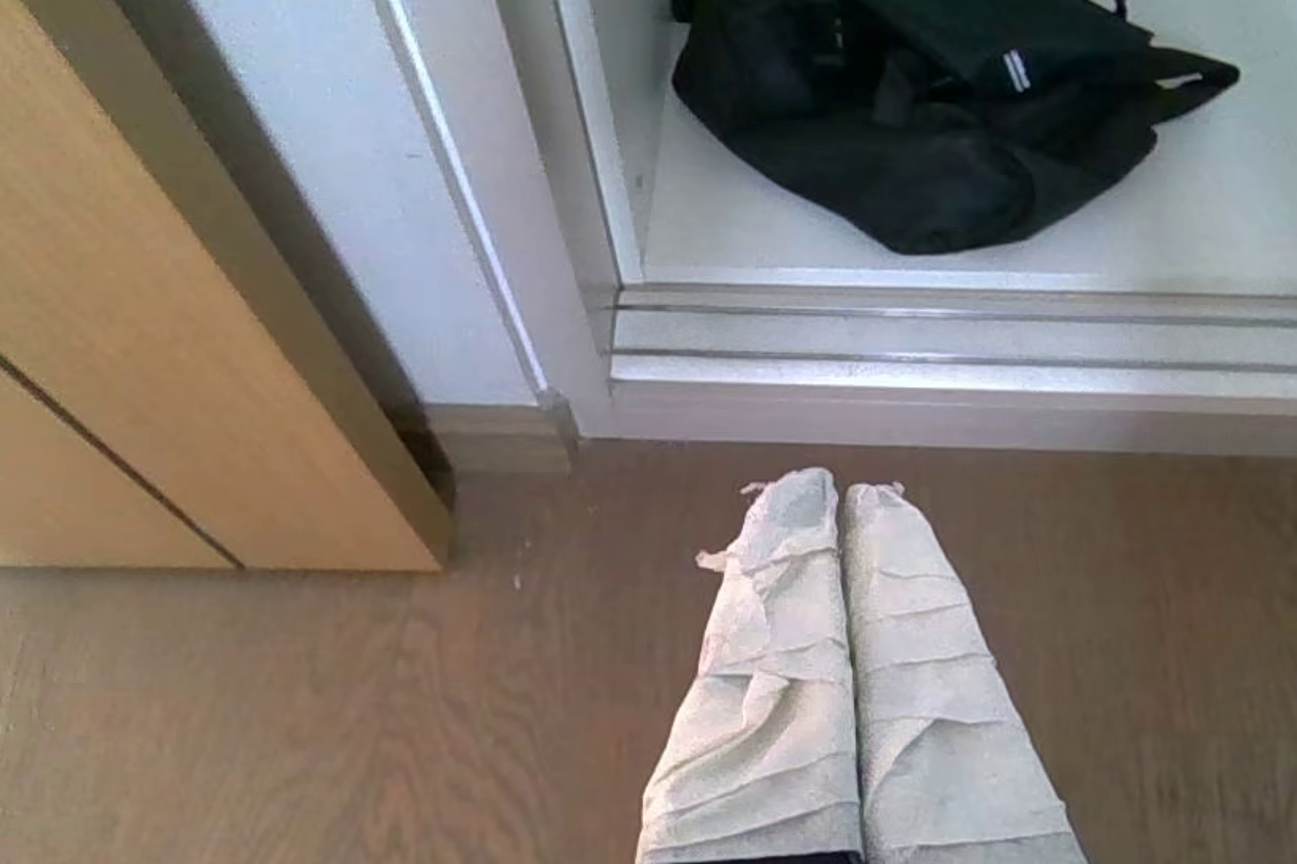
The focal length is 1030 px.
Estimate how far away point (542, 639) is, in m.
0.772
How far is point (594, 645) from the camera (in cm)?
76.8
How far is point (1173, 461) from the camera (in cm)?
80.0
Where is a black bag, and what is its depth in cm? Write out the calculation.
Location: (942, 100)
Edge pixels: (694, 112), (1186, 112)
Span in the image = 1186 - 694 = 492 px
Real span: about 39.3 cm
Depth = focal length * real span / span in the image = 1030 * 39.3 / 492 = 82.3 cm
